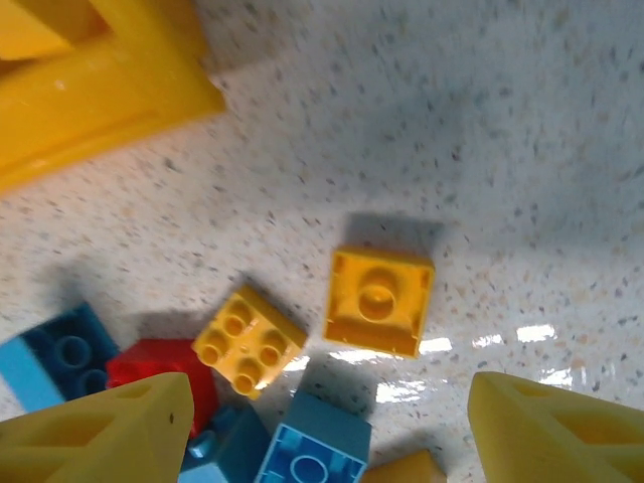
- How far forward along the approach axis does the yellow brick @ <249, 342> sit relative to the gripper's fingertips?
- Roughly 44 millimeters ahead of the tips.
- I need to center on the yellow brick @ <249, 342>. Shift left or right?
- For the yellow brick @ <249, 342>, it's left.
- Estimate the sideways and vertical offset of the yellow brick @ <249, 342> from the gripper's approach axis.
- It's 29 millimeters to the left and 22 millimeters down.
